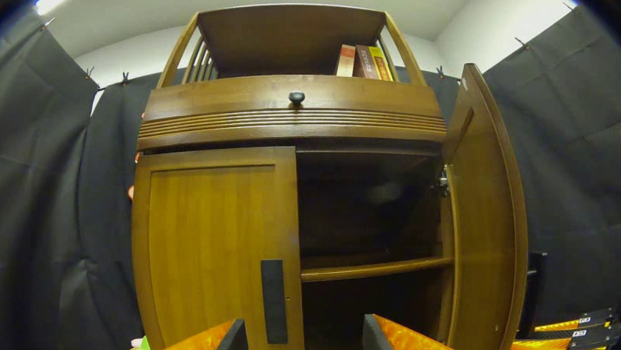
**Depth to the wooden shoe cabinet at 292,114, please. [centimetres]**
42.0 cm

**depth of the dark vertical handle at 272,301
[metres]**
0.298 m

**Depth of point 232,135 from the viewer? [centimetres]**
39.7 cm

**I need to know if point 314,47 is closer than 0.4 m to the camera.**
No

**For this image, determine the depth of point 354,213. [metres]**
0.753 m

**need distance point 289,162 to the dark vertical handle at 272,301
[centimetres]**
24.3 cm

